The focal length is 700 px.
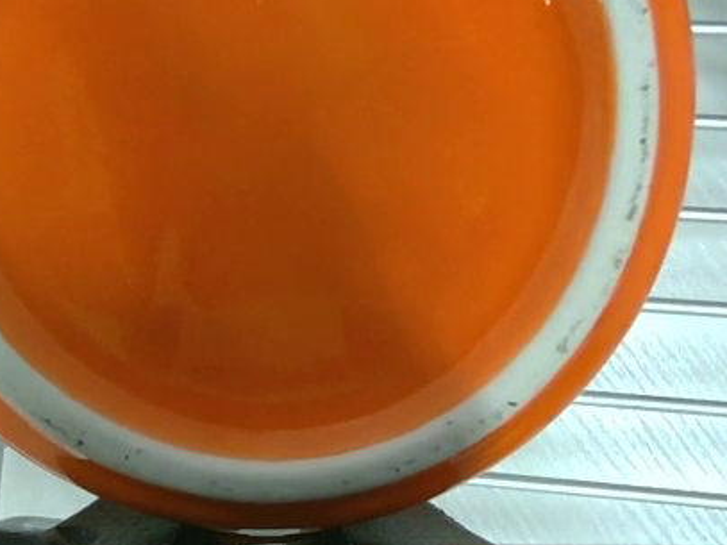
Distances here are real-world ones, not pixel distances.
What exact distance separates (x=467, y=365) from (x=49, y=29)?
2.73 inches

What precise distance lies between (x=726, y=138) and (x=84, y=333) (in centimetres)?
19.9

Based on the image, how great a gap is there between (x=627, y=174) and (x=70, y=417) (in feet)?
0.234

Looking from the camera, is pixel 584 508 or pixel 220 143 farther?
pixel 584 508

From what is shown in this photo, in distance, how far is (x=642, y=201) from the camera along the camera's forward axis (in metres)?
0.085

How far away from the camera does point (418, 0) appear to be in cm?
9.4

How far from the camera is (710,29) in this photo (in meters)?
0.220

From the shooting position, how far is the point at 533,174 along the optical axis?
9.4cm

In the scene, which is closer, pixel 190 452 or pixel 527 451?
pixel 190 452

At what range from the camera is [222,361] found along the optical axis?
94 millimetres

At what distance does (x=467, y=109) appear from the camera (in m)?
0.095

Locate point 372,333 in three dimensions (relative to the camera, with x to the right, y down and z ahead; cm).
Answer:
(0.1, 0.8, 9.5)

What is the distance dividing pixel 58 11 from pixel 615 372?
0.604 ft

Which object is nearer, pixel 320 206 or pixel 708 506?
pixel 320 206

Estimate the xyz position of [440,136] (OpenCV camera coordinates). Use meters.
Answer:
(0.010, -0.018, 0.095)

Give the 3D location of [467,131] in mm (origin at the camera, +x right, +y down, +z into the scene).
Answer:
(13, -19, 95)

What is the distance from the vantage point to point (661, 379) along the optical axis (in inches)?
8.54

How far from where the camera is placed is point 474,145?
9.5 centimetres

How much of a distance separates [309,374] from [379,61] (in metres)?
0.043

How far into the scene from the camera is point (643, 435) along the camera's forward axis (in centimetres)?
21.6

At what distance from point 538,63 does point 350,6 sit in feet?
0.083
